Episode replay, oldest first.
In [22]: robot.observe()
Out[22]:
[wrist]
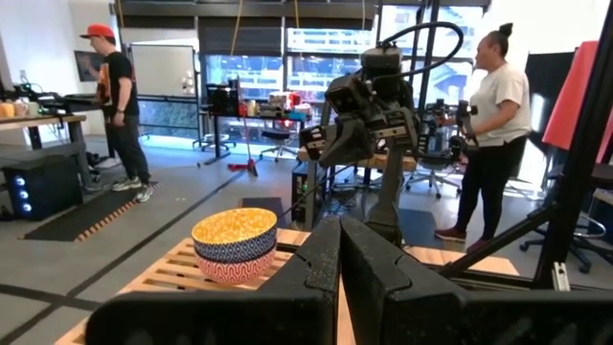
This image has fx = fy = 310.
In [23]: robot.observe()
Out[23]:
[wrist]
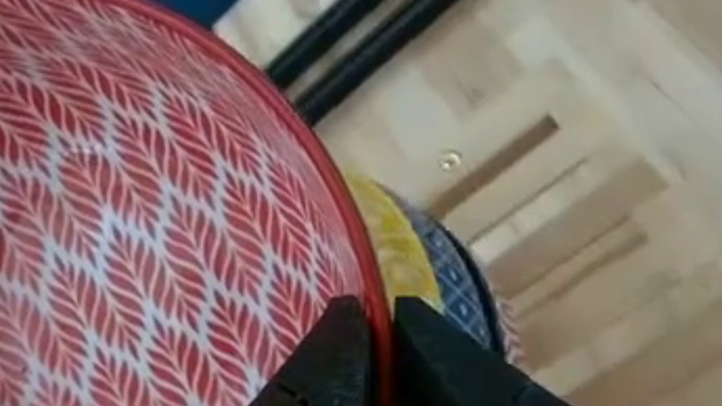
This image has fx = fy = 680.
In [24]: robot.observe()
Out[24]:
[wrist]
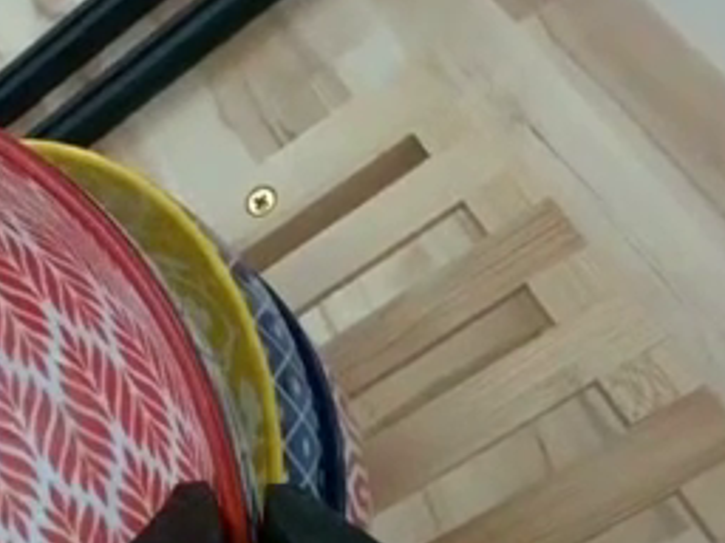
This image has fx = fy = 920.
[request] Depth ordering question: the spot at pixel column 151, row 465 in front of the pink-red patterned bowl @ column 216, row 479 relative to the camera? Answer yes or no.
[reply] no
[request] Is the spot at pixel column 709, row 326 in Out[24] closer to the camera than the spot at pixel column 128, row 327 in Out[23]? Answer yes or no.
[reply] no
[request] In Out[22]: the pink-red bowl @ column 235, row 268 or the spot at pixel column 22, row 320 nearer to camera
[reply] the pink-red bowl @ column 235, row 268
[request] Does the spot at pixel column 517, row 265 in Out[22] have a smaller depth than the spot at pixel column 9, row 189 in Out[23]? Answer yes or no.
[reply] no
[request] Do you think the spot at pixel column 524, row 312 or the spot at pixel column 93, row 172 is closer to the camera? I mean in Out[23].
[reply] the spot at pixel column 93, row 172
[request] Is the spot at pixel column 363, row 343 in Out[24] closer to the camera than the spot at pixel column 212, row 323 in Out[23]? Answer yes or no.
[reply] no
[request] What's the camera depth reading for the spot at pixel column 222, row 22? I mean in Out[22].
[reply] 4.72 meters
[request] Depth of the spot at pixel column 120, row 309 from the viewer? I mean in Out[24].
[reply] 0.12 meters
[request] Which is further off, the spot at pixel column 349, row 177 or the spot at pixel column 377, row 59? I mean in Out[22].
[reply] the spot at pixel column 349, row 177
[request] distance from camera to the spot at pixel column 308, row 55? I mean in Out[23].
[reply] 0.59 meters
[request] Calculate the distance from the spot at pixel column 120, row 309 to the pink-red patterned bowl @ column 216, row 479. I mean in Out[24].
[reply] 0.03 meters
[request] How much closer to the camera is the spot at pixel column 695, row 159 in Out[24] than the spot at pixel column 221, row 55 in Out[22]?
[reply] 4.43 meters
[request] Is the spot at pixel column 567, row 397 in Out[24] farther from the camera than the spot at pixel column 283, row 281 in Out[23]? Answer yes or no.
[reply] yes
